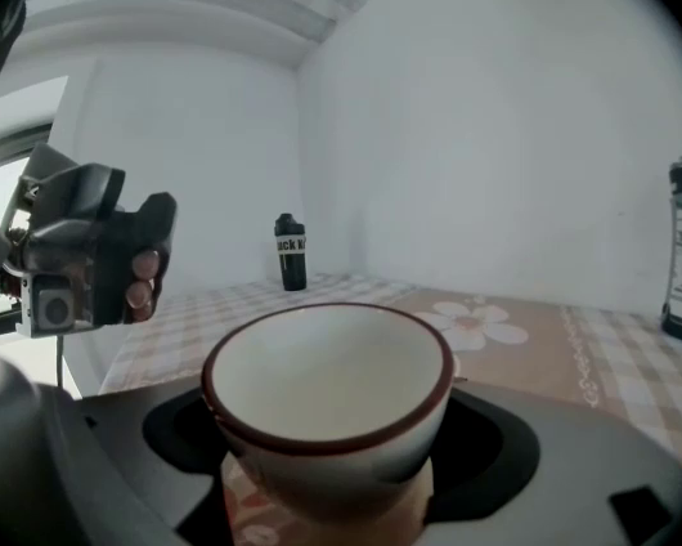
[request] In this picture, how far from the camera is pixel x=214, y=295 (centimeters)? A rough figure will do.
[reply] ~53 centimeters
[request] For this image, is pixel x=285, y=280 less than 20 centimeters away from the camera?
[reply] Nope
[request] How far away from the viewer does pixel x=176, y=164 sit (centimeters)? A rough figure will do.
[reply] ~51 centimeters
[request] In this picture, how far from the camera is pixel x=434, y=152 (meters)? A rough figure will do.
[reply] ~0.41 meters
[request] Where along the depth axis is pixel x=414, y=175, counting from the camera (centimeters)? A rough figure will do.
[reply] ~46 centimeters
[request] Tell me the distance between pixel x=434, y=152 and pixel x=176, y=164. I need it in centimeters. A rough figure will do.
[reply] ~82 centimeters
